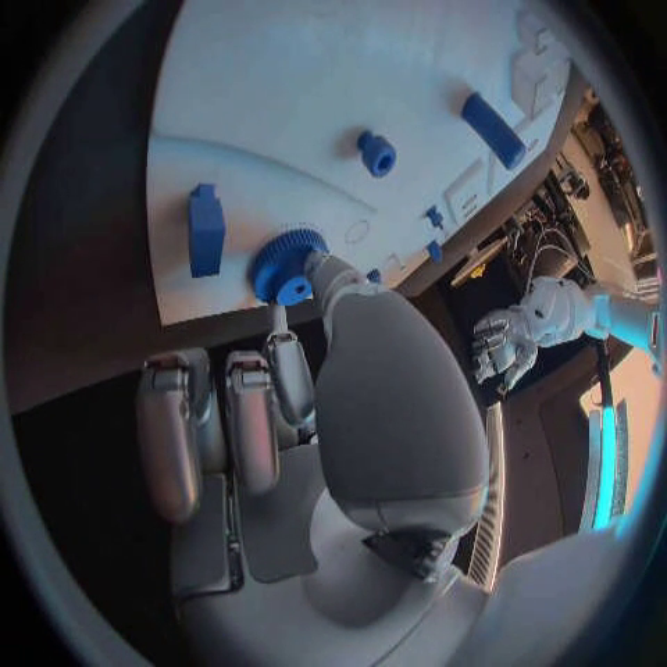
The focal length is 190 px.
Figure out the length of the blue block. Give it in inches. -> 1.3
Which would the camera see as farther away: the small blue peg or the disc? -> disc
